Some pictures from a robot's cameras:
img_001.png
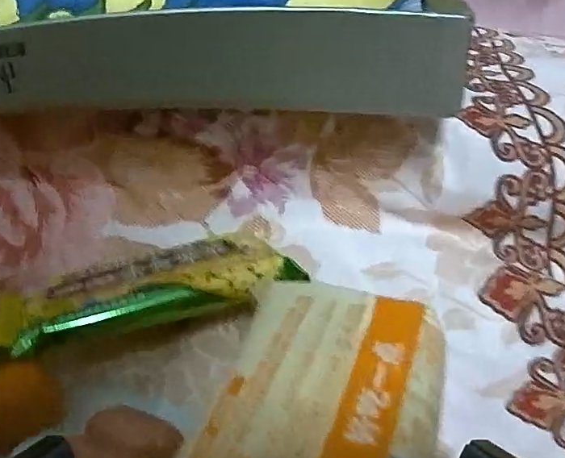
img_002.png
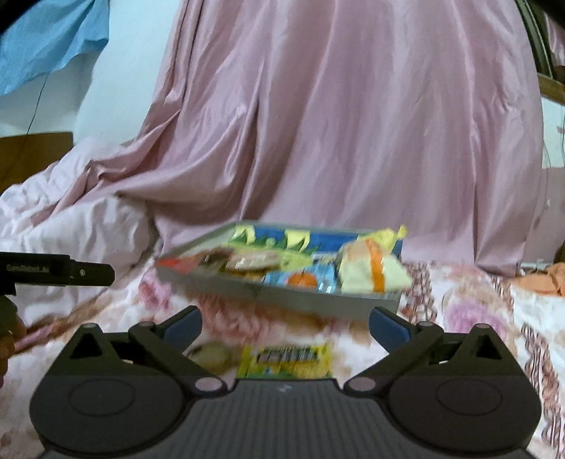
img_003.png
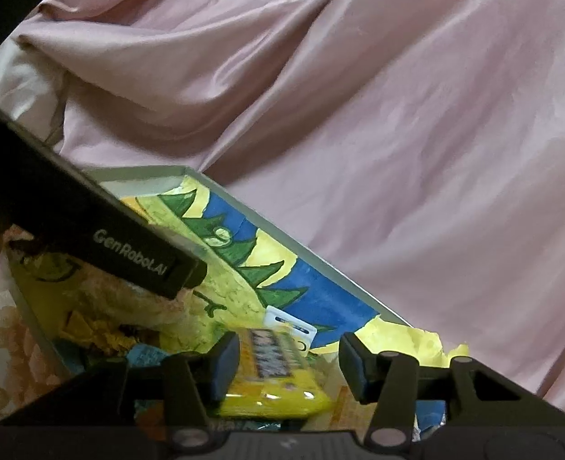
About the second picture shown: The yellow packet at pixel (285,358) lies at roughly twenty-nine centimetres from the camera.
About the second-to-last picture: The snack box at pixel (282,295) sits twenty-nine centimetres from the camera.
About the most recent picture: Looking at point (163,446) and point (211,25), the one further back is point (211,25).
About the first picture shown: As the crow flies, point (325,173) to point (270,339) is twelve centimetres.
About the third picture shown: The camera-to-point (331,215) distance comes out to forty-four centimetres.
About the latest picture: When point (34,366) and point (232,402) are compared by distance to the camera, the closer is point (232,402).
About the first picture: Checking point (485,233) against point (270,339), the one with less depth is point (270,339).
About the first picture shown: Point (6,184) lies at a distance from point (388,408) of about twenty-one centimetres.
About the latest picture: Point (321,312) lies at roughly thirty-one centimetres from the camera.
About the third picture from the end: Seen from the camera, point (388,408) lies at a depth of twelve centimetres.
